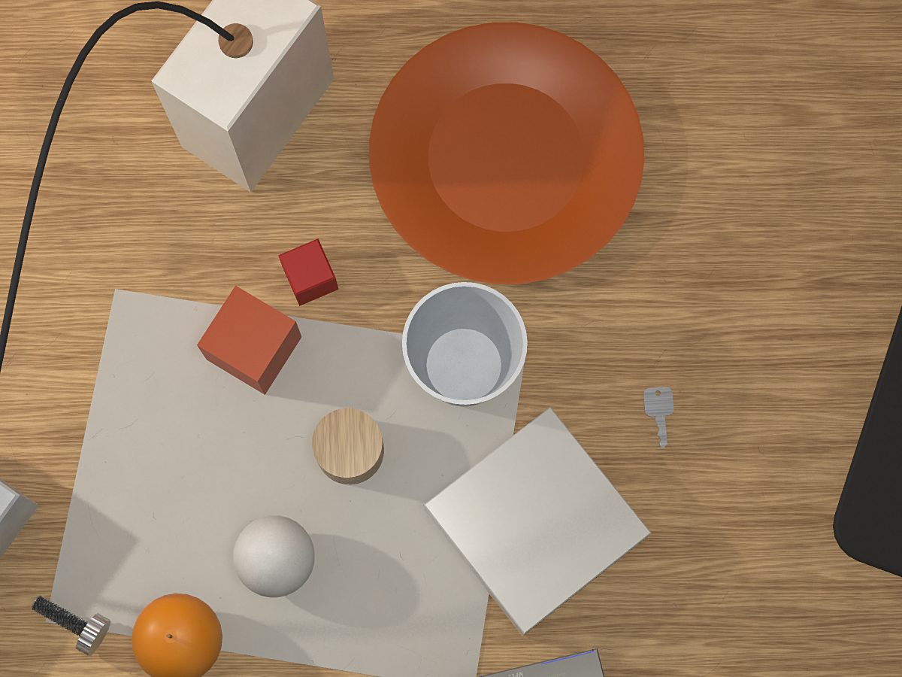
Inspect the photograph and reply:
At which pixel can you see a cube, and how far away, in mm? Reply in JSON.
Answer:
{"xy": [249, 340], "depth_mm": 1204}

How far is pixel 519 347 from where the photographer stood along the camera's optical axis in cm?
118.7

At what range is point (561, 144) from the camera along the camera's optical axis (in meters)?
1.286

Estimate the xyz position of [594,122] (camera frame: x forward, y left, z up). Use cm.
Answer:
(128.5, -10.8, 16.2)

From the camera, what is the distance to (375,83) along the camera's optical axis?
4.269 ft

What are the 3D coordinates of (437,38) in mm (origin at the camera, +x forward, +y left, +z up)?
(1309, 11, 229)

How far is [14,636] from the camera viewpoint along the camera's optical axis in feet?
3.970

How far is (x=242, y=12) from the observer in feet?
3.819

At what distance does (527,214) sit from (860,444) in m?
0.295

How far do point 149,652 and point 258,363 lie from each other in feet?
0.692

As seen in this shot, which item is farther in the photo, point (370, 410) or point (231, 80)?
point (370, 410)

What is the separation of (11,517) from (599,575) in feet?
1.352

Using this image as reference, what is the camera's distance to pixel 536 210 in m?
1.275

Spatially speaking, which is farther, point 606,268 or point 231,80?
point 606,268

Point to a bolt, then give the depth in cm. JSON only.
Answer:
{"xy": [75, 624], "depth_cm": 119.2}

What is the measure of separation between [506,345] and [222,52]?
0.286m

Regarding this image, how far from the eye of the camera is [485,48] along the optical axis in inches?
50.92

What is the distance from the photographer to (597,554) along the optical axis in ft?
3.900
